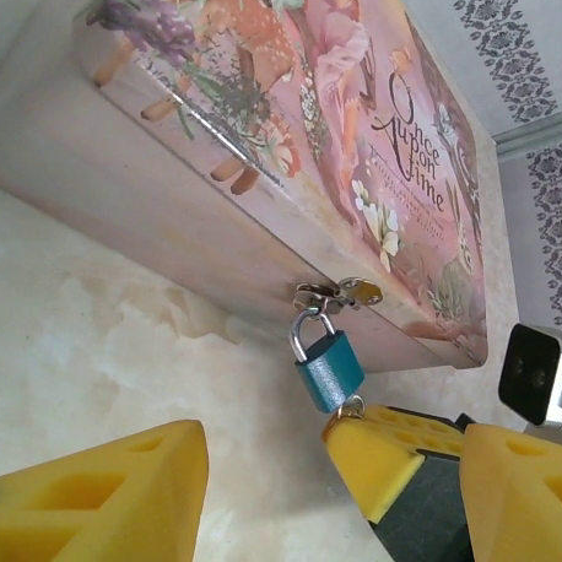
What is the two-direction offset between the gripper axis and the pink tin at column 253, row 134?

To center the pink tin at column 253, row 134 on the tool axis, the gripper moves 2 cm to the left and 5 cm up.

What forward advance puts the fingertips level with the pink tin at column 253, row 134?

The approach depth from the fingertips to the pink tin at column 253, row 134 is about 7 cm.

